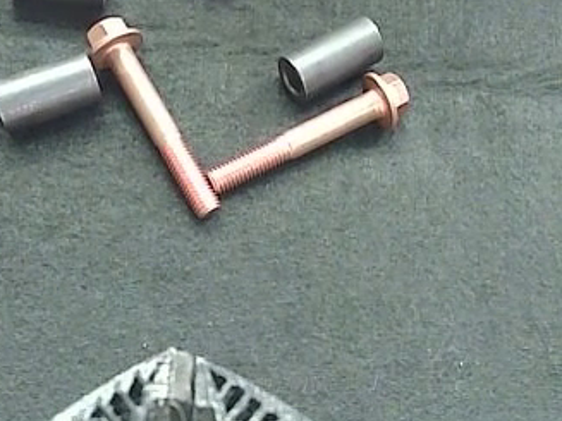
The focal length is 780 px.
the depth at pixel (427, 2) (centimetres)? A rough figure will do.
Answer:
It's about 32cm away.
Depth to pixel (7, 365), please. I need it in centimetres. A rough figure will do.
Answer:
Around 24cm.
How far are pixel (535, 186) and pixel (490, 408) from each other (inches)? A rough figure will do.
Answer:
About 3in apart.
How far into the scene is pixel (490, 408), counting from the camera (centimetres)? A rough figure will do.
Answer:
Pixel (490, 408) sits about 27cm away.
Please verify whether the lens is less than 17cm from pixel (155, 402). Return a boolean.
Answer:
True
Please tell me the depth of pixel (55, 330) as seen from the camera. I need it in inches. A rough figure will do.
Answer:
Around 10in.
